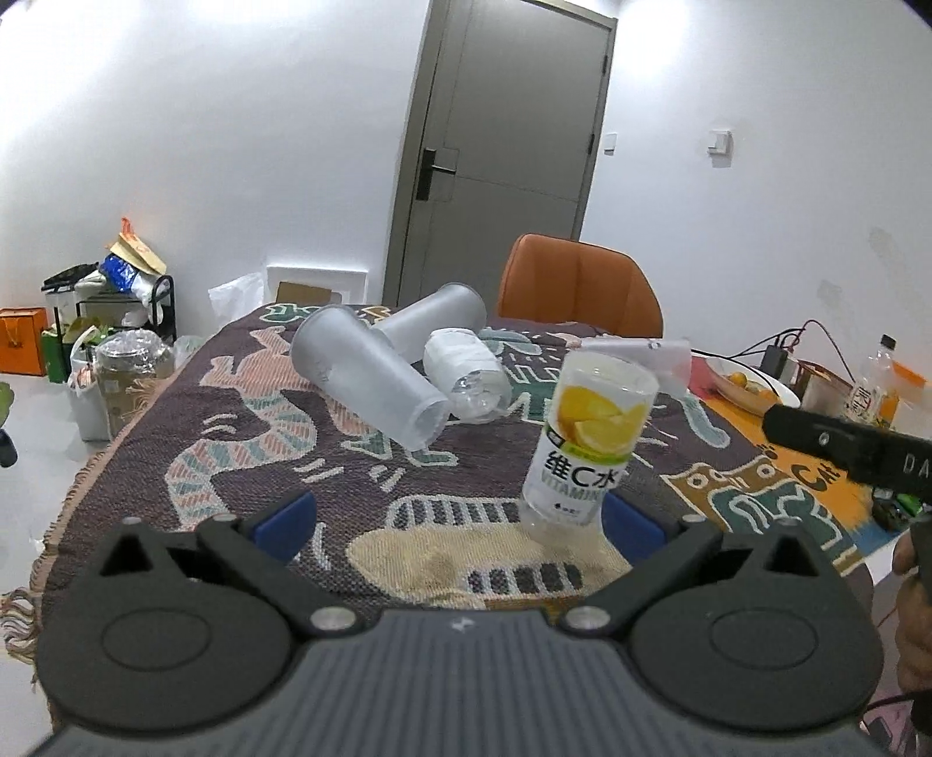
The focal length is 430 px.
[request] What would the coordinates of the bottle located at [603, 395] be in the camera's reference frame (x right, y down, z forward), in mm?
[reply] [80, 4, 235]
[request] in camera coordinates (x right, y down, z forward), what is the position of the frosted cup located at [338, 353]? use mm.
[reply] [-109, -31, 374]
